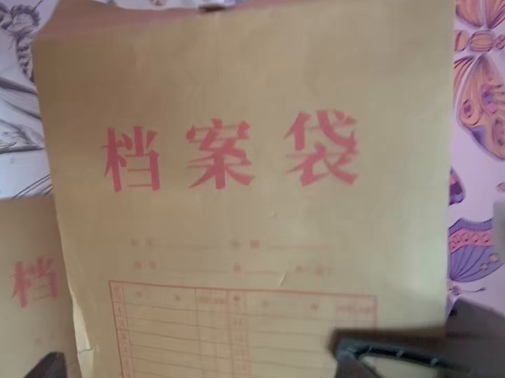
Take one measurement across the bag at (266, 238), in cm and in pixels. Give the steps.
Real size ≈ 18.7 cm
Opposite edges: (67, 264), (446, 215)
Size in the image = sqrt((446 - 67)^2 + (264 - 215)^2) = 382 px
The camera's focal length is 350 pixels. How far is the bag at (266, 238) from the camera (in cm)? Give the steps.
Depth = focal length * real size / size in the image = 350 * 18.7 / 382 = 17.1 cm
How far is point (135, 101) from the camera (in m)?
0.168
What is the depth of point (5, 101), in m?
0.344
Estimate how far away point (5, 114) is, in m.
0.341
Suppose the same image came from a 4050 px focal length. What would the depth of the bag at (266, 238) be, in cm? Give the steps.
Depth = focal length * real size / size in the image = 4050 * 18.7 / 382 = 198.3 cm
